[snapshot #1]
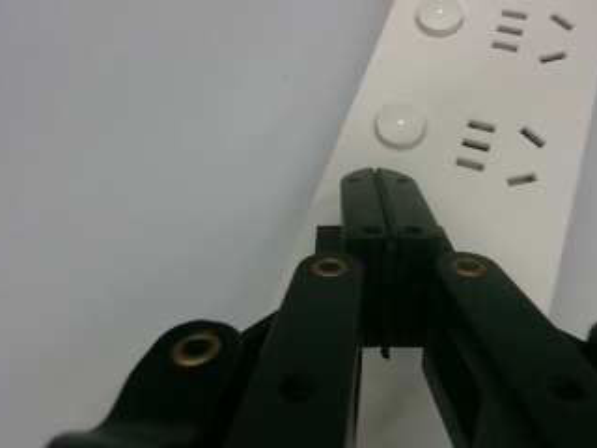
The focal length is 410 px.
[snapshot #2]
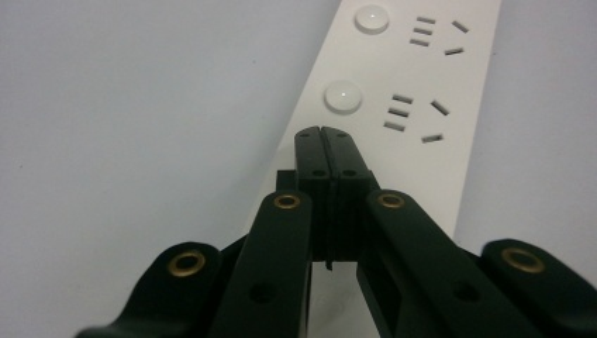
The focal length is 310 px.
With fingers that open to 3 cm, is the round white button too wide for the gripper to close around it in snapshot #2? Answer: no
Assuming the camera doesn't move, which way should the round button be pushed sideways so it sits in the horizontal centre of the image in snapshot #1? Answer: left
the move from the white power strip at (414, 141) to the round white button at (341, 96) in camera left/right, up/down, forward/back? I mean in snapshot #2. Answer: 2.7 cm left, 1.9 cm up and 0.9 cm forward
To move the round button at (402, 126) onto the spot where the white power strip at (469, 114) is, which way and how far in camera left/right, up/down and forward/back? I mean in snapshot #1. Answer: 2.1 cm right, 0.4 cm up and 0.1 cm forward
